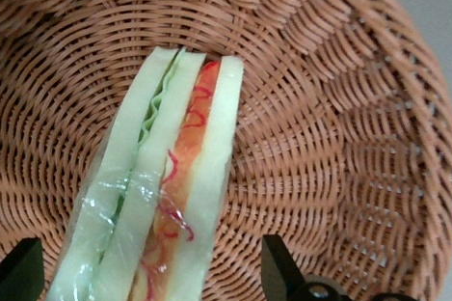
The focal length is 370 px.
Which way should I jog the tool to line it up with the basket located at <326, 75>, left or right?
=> right
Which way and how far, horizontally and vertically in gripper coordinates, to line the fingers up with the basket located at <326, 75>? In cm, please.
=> right: 7.7 / up: 6.9
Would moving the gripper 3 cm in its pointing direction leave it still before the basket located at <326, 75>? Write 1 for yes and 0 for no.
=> 1
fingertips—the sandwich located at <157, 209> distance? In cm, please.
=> 3.1
